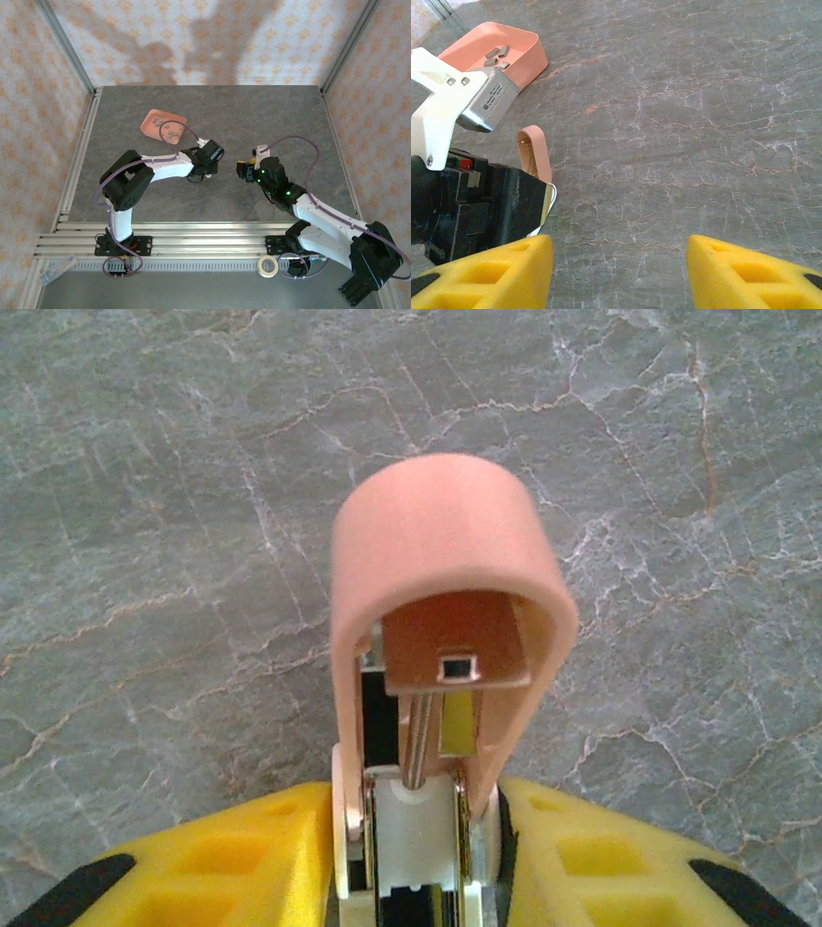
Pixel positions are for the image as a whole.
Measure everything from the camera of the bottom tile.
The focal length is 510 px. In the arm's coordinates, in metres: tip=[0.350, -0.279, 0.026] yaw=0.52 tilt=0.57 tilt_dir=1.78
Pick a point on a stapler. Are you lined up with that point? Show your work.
Stapler: at (437, 554)
Spot straight below the gripper: (411, 806)
Gap right in the image ≈ -0.007 m, after correcting for the viewing angle (in raw pixels, the point is right of the landing spot)
Gap up in the image ≈ 0.035 m
Image right, in the arm's axes = (cos(yaw), sin(yaw)) = (cos(0.52), sin(0.52)) = (0.868, 0.497)
Image up, in the arm's axes = (-sin(yaw), cos(yaw)) = (-0.497, 0.868)
Move = gap right × image right + gap up × image up = -0.007 × (0.868, 0.497) + 0.035 × (-0.497, 0.868) = (-0.023, 0.027) m
New position = tip + move = (0.350, -0.279) + (-0.023, 0.027) = (0.327, -0.252) m
Length of the move = √((-0.023)² + 0.027²) = 0.035 m
Lined up (within 0.02 m)? 0.035 ≥ 0.02, so no
